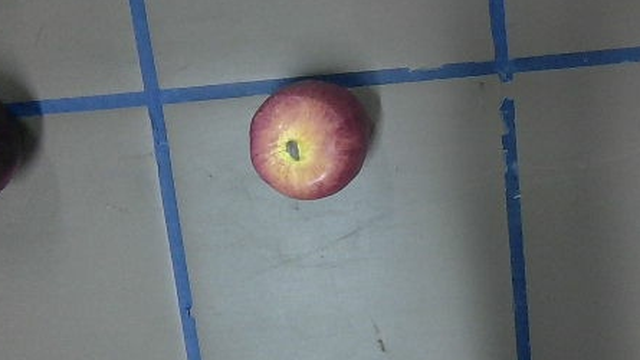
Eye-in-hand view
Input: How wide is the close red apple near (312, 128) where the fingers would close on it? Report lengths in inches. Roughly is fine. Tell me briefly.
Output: Edge to edge, the close red apple near (312, 128) spans 3 inches.
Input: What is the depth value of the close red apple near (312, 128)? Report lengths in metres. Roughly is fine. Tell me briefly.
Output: The camera is separated from the close red apple near (312, 128) by 0.40 metres.
